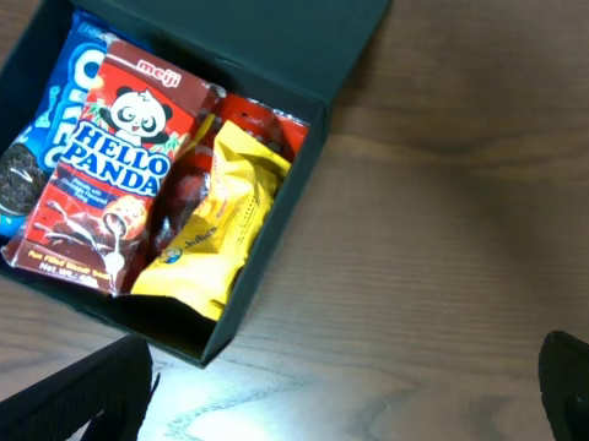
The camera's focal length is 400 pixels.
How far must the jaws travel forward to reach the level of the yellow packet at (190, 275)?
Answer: About 131 mm.
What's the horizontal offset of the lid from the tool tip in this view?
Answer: Left: 18 mm.
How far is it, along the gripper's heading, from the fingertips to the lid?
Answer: About 303 mm.
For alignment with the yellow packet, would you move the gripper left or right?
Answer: Left.
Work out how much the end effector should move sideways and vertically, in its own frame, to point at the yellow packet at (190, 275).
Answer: Left: 90 mm / down: 59 mm.
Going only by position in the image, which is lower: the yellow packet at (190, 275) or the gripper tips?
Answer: The gripper tips.
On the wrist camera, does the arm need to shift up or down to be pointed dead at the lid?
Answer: Up.
